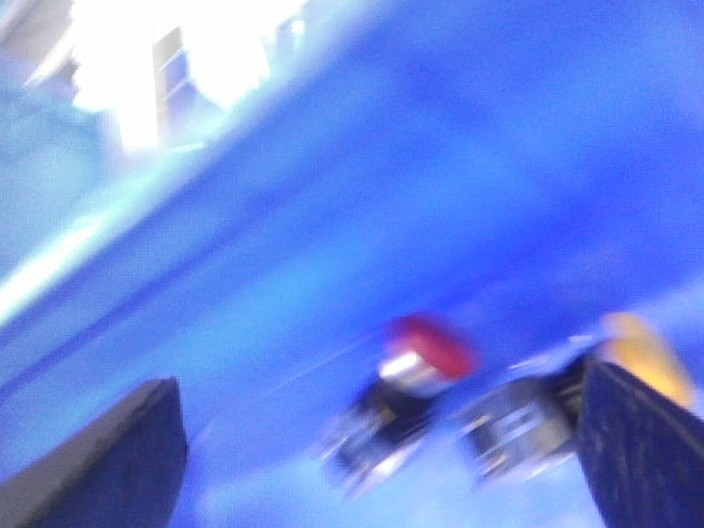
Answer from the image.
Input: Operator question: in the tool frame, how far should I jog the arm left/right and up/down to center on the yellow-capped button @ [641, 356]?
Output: Shift 9.9 cm to the right and 5.0 cm down.
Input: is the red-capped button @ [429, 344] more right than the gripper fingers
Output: Yes
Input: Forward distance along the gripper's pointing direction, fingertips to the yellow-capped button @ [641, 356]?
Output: About 10.8 cm along the axis.
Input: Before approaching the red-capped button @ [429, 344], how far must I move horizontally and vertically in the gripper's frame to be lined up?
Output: To center the red-capped button @ [429, 344] on the tool axis, the gripper moves 2.3 cm to the right and 6.4 cm down.
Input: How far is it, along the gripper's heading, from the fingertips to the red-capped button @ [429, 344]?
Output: Approx. 14.1 cm.
